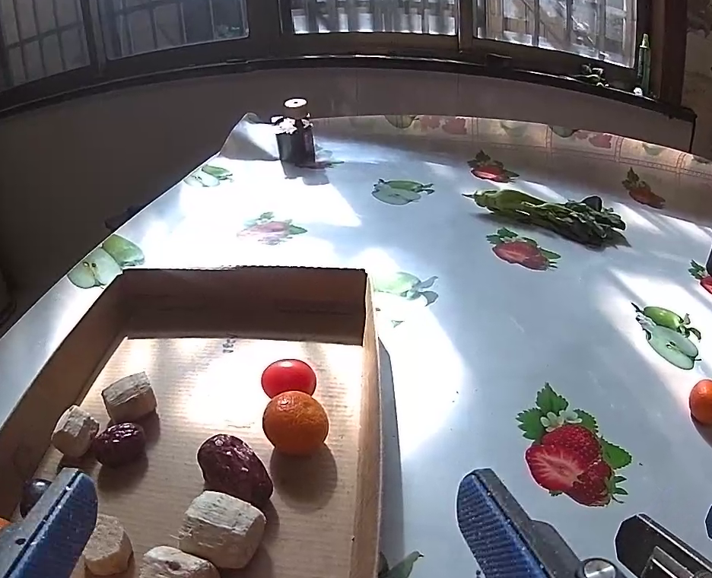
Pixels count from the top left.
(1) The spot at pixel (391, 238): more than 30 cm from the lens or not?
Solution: yep
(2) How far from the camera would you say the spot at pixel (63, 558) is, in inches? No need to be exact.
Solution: Maybe 3 in.
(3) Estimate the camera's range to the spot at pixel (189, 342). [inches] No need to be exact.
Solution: Depth: 13 in.
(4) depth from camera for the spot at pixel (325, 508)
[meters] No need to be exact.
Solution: It's about 0.22 m away.
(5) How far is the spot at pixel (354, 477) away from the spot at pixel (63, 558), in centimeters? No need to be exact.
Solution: Close to 18 cm.
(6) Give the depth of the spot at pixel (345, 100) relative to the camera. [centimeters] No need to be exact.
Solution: That's 131 cm.
